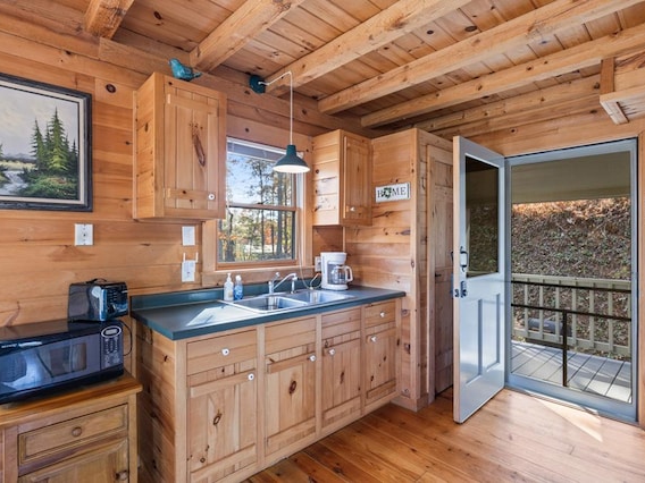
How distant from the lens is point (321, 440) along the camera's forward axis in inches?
96.4

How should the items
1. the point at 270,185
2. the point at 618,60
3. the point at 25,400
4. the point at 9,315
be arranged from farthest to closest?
the point at 270,185
the point at 618,60
the point at 9,315
the point at 25,400

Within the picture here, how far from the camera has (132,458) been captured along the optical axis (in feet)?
5.51

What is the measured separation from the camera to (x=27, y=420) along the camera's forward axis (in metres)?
1.40

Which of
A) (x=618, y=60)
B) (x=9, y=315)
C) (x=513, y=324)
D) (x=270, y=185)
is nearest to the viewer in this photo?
(x=9, y=315)

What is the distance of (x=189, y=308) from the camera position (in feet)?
7.22

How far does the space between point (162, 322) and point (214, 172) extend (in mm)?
888

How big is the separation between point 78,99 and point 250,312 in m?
1.50

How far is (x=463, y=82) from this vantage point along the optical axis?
293cm

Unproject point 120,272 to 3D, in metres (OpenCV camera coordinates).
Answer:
(-1.17, 0.18, 2.10)

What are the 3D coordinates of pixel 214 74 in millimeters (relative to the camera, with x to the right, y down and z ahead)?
(-762, -1173, 2557)

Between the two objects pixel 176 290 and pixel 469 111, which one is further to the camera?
pixel 469 111

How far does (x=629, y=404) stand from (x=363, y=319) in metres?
2.09

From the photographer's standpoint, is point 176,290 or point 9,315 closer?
point 9,315

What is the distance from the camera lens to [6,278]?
68.8 inches

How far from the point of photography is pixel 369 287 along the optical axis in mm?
3150

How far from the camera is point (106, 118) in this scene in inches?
80.7

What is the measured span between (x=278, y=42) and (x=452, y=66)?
1.12 metres

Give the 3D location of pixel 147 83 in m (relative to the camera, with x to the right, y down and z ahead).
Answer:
(-0.98, -0.89, 2.03)

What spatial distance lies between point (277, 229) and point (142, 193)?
116cm

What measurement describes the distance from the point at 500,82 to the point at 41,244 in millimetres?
3100

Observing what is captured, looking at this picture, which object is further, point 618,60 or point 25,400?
point 618,60

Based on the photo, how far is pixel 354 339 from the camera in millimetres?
2617
